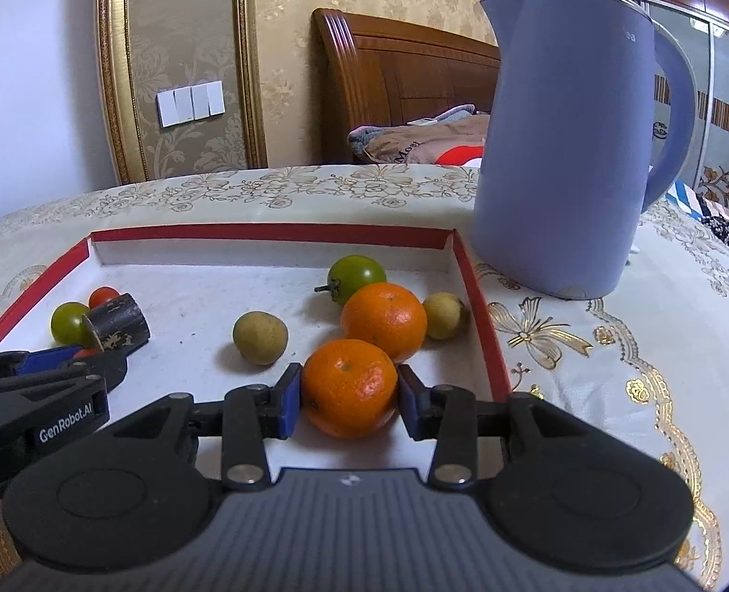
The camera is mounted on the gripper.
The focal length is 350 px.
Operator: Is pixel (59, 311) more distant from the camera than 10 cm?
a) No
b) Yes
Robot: b
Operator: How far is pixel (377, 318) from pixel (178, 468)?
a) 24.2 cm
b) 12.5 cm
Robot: b
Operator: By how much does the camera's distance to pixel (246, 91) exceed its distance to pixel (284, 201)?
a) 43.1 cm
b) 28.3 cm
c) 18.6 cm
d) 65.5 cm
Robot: a
